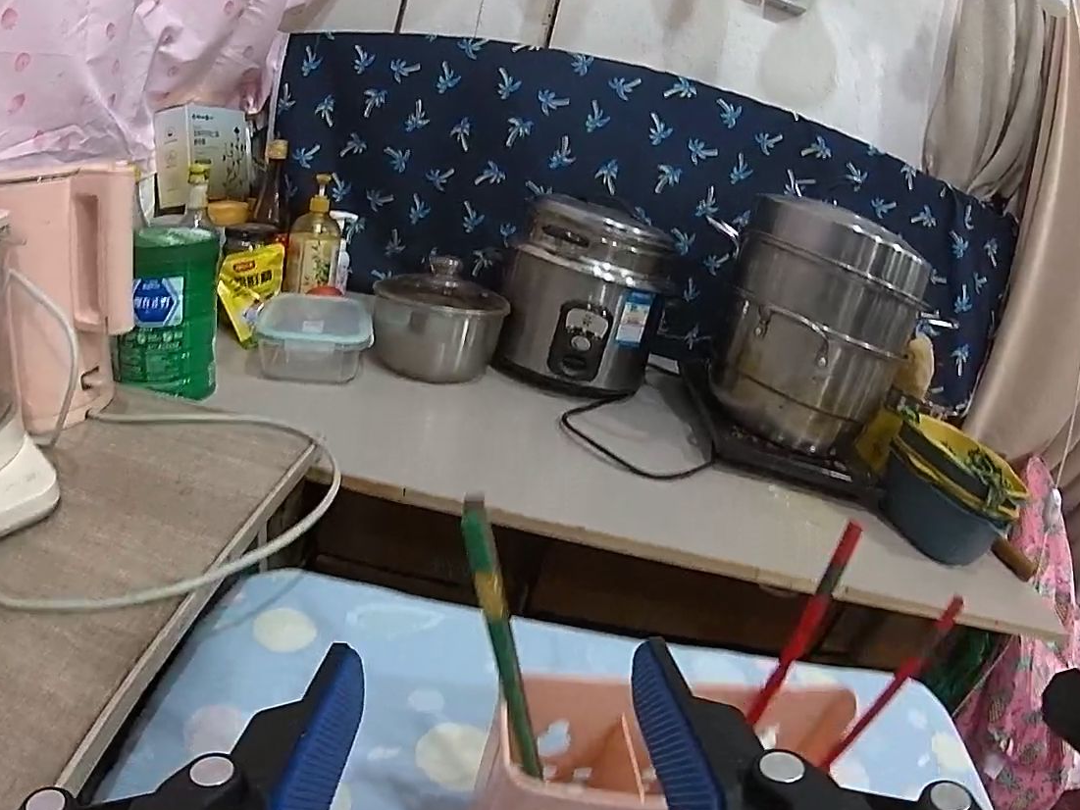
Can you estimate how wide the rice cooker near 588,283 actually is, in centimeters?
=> The rice cooker near 588,283: about 22.0 cm.
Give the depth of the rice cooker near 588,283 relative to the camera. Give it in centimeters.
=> Roughly 74.6 cm.
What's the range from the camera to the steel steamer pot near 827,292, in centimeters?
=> It's roughly 62.6 cm from the lens.
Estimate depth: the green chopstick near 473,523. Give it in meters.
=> Close to 0.205 m.
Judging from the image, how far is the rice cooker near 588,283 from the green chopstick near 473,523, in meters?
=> I'd say 0.624 m.
